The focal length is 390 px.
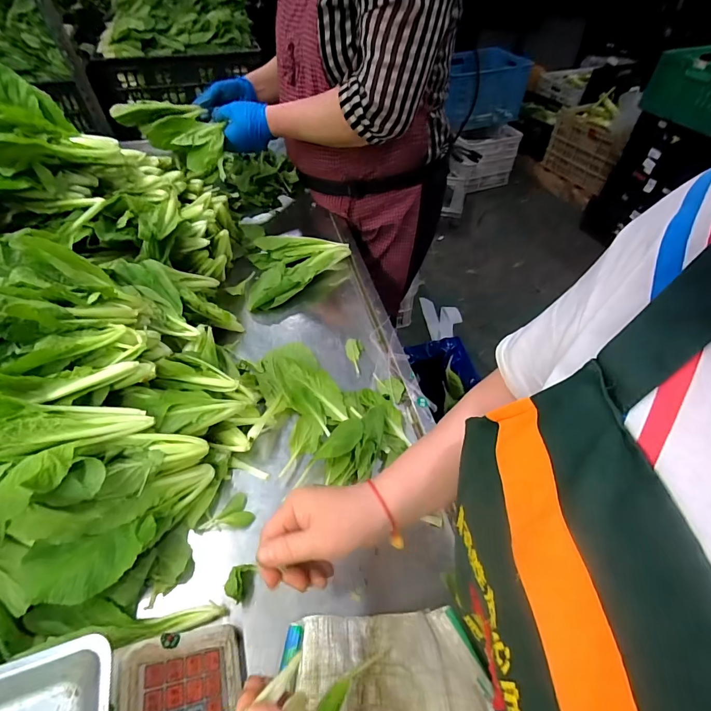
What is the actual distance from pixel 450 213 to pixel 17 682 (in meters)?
2.239

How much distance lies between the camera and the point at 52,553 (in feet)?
1.211

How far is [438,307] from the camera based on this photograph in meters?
1.882

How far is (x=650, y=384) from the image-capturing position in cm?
19.3

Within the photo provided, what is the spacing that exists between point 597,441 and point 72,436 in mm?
446

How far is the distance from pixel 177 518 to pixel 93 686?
168 millimetres

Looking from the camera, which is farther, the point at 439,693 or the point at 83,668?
the point at 439,693

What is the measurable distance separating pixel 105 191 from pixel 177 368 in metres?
0.357

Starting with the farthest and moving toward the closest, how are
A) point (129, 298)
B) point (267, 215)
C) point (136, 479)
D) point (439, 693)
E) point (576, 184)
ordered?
point (576, 184) → point (267, 215) → point (129, 298) → point (136, 479) → point (439, 693)

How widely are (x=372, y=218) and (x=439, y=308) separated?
1.117 m

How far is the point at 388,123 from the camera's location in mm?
626

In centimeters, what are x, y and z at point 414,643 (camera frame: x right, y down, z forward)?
(5.5, 26.8, 35.9)

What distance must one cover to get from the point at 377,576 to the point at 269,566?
0.149 meters

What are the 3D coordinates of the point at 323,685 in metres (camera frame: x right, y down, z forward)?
(-0.029, 0.292, 0.342)

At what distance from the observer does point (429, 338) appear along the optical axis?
5.764ft

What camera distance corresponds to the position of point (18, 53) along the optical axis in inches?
39.85

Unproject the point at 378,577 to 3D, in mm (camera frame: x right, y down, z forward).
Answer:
(24, 240, 417)

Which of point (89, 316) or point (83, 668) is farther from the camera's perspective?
point (89, 316)

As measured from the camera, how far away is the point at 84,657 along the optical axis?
282 millimetres

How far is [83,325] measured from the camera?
0.431m

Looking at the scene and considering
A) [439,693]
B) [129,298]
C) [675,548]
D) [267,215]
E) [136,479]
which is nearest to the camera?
[675,548]

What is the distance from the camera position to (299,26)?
2.122 ft

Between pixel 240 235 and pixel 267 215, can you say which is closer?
pixel 240 235
